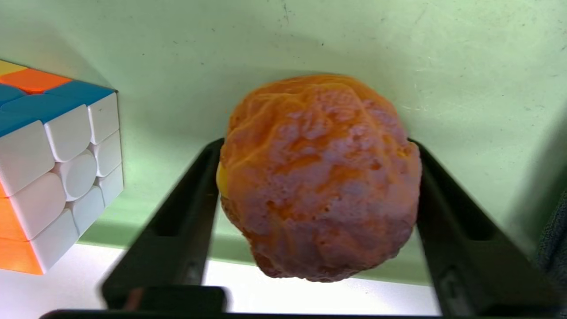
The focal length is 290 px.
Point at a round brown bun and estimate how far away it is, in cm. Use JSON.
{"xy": [319, 177], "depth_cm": 7.2}
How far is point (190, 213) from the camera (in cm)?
8.1
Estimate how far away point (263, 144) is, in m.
0.078
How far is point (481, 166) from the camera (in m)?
0.122
